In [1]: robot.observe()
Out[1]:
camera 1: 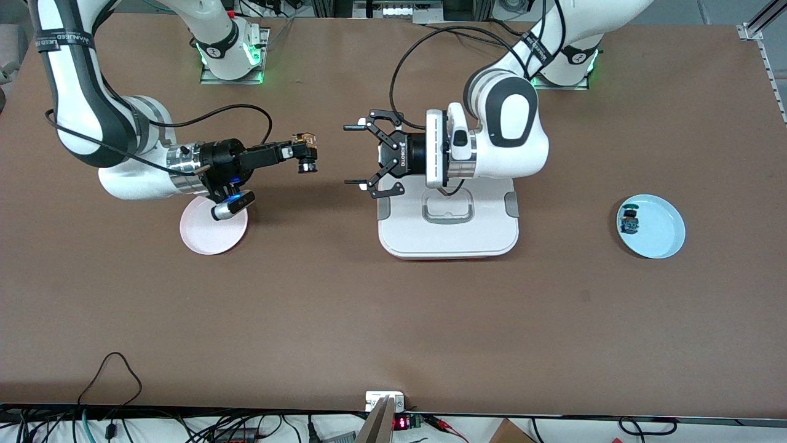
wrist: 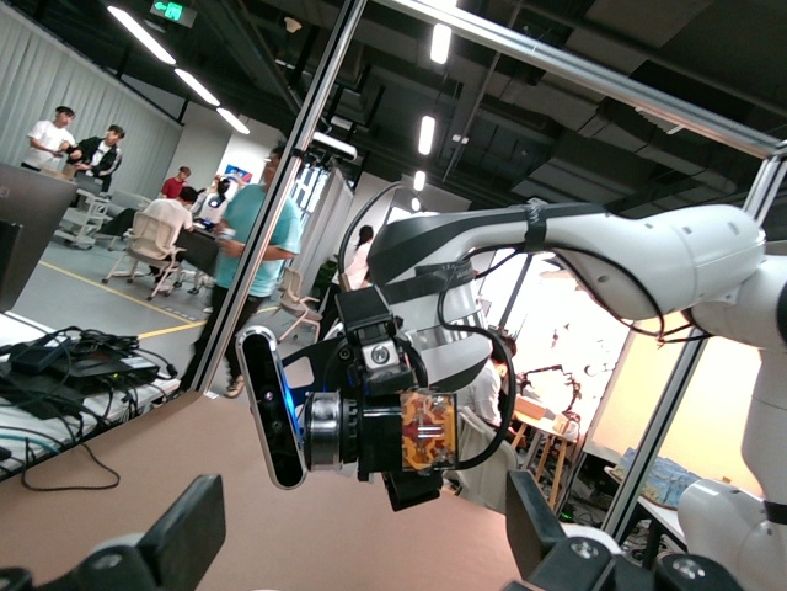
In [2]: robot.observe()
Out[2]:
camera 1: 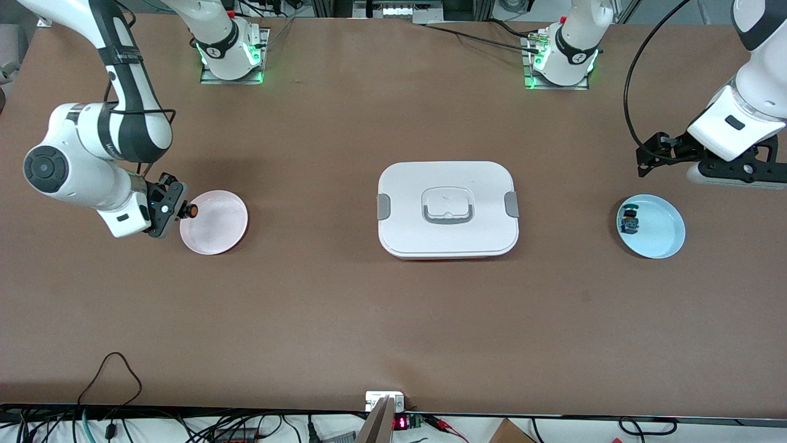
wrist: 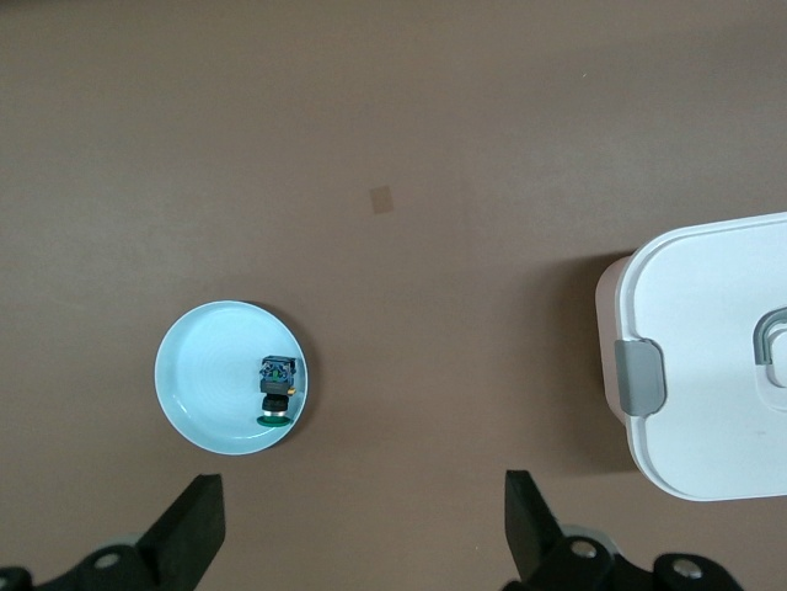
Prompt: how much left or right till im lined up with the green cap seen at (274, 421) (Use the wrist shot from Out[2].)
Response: Something like 0.131 m to the left.

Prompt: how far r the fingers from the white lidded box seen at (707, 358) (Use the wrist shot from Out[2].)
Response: My estimate: 0.350 m.

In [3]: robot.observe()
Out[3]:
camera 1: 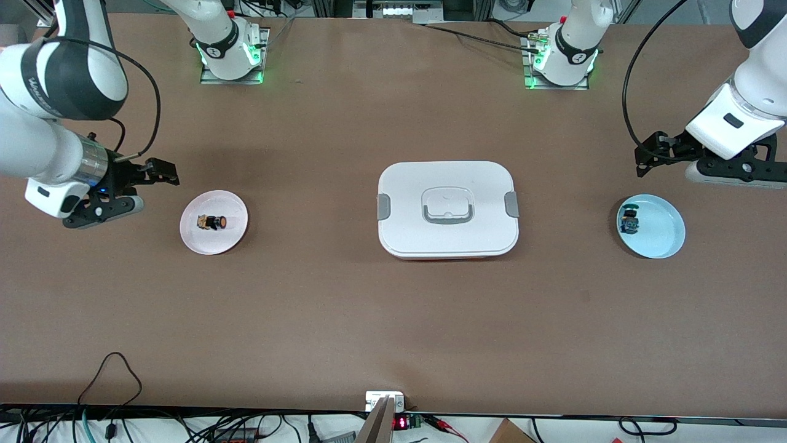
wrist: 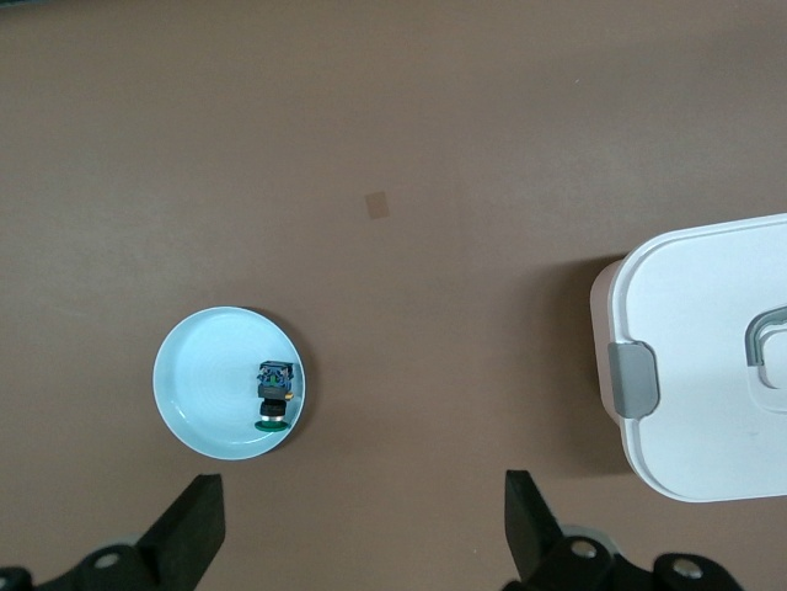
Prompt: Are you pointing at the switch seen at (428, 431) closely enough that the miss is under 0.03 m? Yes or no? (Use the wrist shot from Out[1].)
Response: no

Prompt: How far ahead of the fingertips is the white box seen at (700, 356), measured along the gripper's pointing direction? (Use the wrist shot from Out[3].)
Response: Close to 0.231 m.

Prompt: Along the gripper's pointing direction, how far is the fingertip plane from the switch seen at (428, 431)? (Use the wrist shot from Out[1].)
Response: The switch seen at (428, 431) is 0.162 m ahead.

